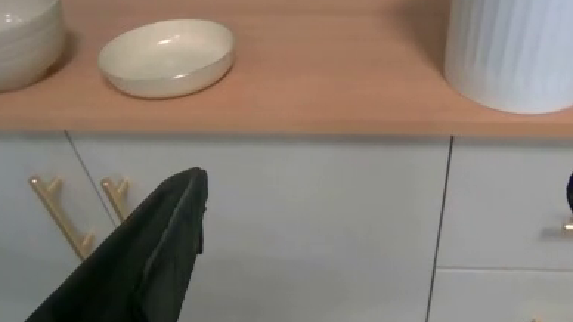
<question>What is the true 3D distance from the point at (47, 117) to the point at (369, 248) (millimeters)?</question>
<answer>About 367 mm.</answer>
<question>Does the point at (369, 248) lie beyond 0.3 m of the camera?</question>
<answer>Yep.</answer>
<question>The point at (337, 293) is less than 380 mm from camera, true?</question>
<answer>Nope.</answer>
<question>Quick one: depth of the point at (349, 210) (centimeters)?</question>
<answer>About 53.8 cm.</answer>
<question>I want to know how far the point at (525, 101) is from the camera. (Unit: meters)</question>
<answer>About 0.405 m.</answer>
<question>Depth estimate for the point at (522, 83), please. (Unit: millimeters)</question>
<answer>About 397 mm.</answer>
